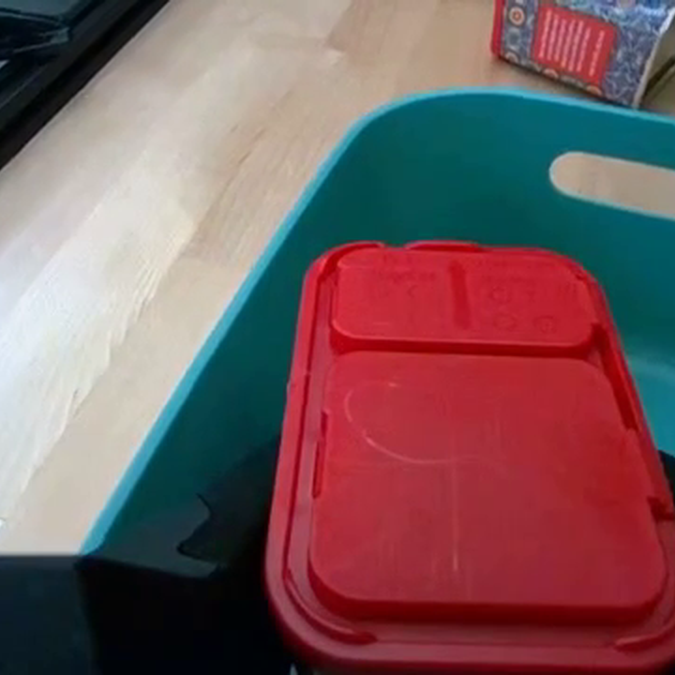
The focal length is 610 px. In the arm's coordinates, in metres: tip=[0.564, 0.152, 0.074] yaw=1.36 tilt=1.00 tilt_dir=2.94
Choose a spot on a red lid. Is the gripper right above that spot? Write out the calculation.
Red lid: pixel (479, 546)
Spot straight below the gripper: (434, 449)
Offset right in the image ~ 0.001 m
Offset up in the image ~ -0.029 m
Image right, in the arm's axes = (cos(yaw), sin(yaw)) = (cos(1.36), sin(1.36)) = (0.209, 0.978)
Image up, in the arm's axes = (-sin(yaw), cos(yaw)) = (-0.978, 0.209)
Move = offset right * image right + offset up * image up = 0.001 * (0.209, 0.978) + (-0.029) * (-0.978, 0.209) = (0.029, -0.005) m
New position = tip + move = (0.564, 0.152) + (0.029, -0.005) = (0.593, 0.147) m
Length of the move = sqrt(0.029**2 + (-0.005)**2) = 0.029 m
Lined up (within 0.02 m)? 0.029 >= 0.02, so no
